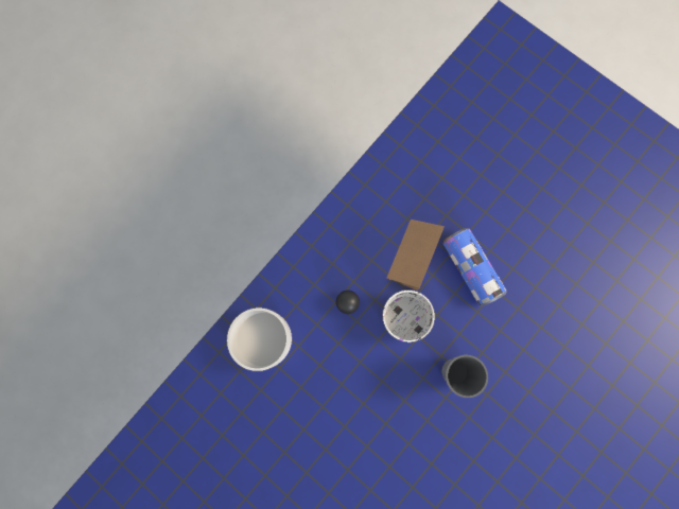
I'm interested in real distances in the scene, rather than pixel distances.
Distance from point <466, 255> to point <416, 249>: 0.09m
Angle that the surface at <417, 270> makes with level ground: 36°
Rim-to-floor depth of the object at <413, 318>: 0.06m
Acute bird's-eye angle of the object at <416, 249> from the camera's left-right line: 67°
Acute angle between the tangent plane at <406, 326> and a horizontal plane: 0°
